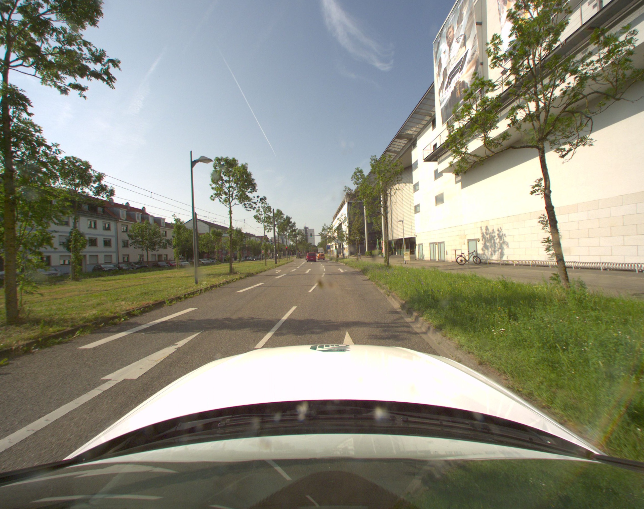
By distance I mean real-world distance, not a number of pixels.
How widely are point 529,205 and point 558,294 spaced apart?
13787mm

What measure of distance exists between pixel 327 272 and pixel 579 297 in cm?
1404

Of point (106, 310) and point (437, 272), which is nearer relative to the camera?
point (106, 310)

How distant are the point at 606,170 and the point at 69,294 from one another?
24648 mm

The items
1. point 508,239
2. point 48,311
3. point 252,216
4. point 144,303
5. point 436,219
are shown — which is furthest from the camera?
point 252,216

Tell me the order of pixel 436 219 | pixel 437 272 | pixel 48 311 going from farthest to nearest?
pixel 436 219
pixel 437 272
pixel 48 311

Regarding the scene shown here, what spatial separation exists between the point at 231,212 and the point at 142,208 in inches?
2268

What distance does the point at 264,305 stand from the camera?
6.95 meters

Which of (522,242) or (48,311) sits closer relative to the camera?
(48,311)

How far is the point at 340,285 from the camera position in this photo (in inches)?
430

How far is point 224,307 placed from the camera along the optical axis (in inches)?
271

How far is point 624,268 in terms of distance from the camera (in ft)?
36.5

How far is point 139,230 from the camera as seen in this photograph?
4123 cm

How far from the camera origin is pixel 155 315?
6.12 m

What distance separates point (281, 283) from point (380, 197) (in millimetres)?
9691

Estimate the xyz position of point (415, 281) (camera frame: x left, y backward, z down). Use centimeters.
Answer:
(-290, -787, 91)

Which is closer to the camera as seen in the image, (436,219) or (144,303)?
(144,303)

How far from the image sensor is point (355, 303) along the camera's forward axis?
7.12 m

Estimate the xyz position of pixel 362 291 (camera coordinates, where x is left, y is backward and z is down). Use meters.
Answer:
(-1.35, -9.12, 1.43)

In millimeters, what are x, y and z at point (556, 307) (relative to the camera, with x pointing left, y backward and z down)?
(-4367, -4572, 1024)

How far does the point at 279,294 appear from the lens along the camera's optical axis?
8.70 metres

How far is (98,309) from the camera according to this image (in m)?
6.09

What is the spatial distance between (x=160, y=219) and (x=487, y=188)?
226 ft
